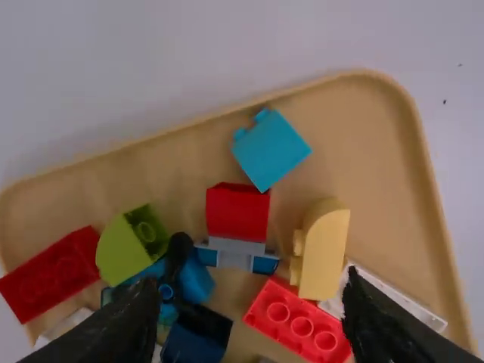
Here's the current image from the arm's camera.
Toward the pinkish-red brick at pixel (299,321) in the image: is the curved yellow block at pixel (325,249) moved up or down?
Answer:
Down
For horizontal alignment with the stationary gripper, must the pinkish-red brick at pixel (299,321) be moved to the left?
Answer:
Yep
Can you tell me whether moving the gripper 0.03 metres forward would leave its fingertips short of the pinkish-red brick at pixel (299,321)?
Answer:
Yep
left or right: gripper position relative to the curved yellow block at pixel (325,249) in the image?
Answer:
Left
